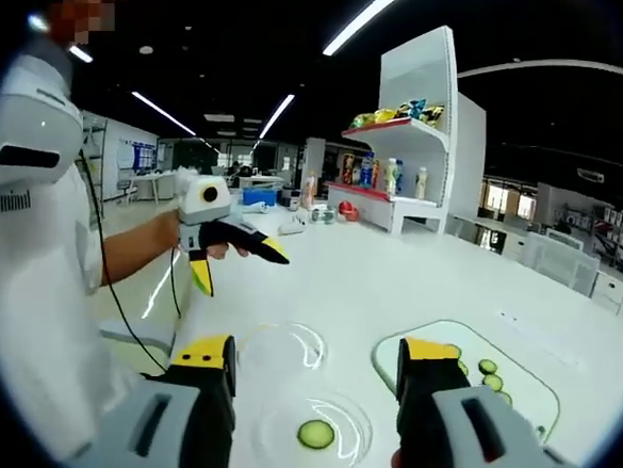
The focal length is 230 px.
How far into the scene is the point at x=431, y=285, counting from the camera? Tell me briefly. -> Depth: 47.3 centimeters.
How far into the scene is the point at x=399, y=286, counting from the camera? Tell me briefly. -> Depth: 46.5 centimeters.
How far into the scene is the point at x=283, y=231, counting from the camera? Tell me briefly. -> Depth: 76.8 centimeters.
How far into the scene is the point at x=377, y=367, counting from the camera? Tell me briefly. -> Depth: 23.5 centimeters.
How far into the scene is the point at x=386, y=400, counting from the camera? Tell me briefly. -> Depth: 18.6 centimeters.
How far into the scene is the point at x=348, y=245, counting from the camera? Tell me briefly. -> Depth: 72.3 centimeters.
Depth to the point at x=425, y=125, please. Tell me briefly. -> About 86.4 centimeters from the camera.
